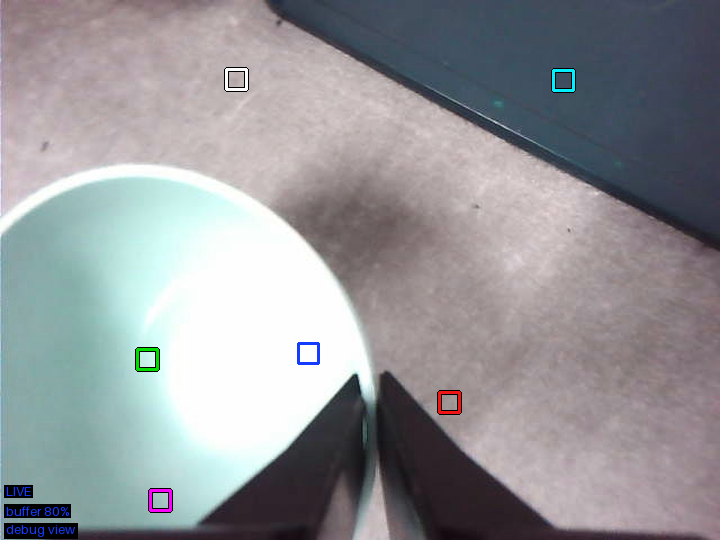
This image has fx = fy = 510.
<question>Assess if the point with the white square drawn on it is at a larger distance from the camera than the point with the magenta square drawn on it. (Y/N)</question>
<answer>Y.</answer>
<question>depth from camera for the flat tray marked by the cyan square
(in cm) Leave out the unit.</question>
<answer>19.3</answer>
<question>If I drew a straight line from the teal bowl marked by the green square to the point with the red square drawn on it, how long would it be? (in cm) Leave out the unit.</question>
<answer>10.6</answer>
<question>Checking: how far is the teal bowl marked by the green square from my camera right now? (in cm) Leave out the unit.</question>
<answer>17.0</answer>
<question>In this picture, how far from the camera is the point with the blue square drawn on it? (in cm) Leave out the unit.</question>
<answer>15.9</answer>
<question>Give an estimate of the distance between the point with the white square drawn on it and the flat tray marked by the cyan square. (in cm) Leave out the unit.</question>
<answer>13.4</answer>
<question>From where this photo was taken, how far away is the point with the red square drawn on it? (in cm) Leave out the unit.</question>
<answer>18.5</answer>
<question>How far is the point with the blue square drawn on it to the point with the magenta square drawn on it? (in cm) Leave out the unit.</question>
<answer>6.3</answer>
